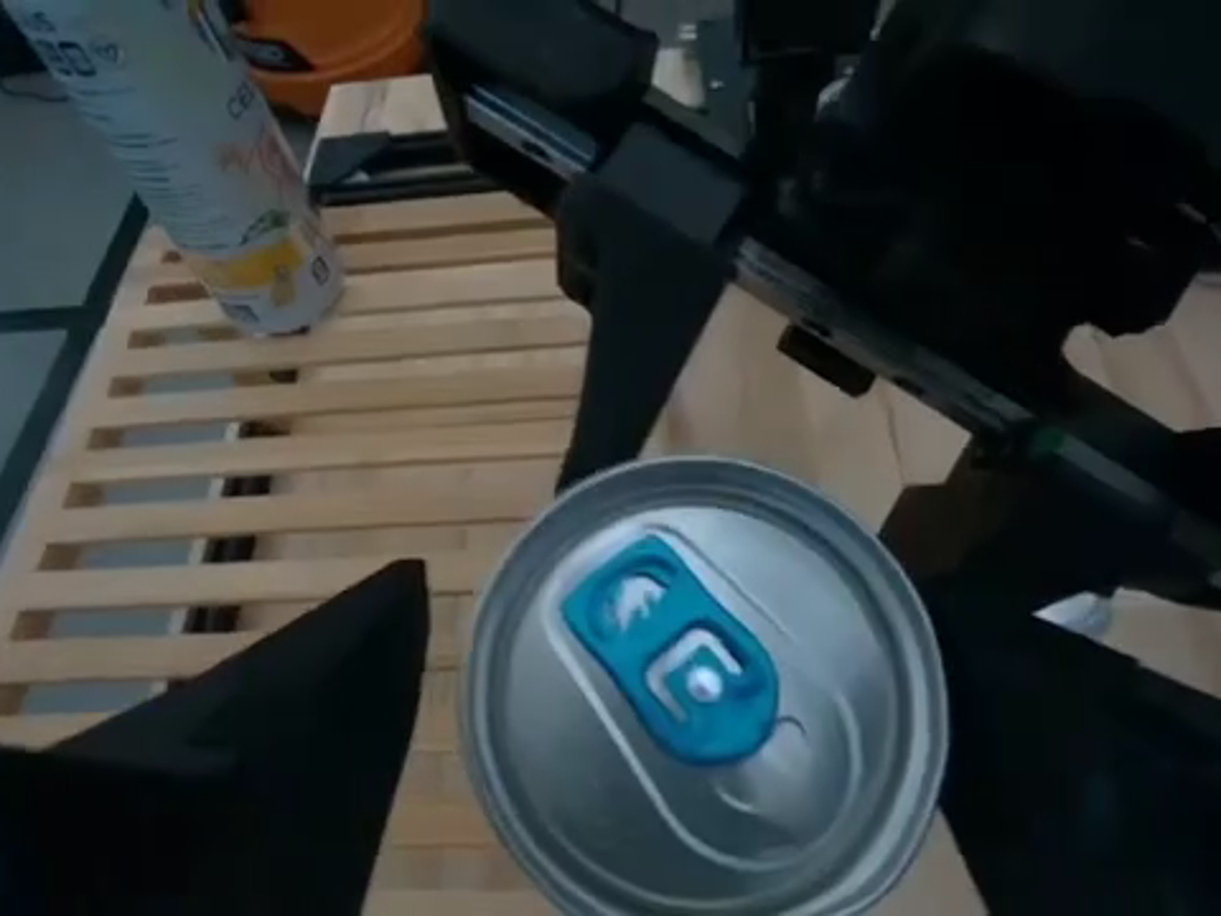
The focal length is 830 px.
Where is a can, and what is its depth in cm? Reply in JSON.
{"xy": [705, 690], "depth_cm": 8.5}
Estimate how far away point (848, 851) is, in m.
0.080
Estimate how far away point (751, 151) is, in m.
0.130
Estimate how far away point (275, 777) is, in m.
0.064
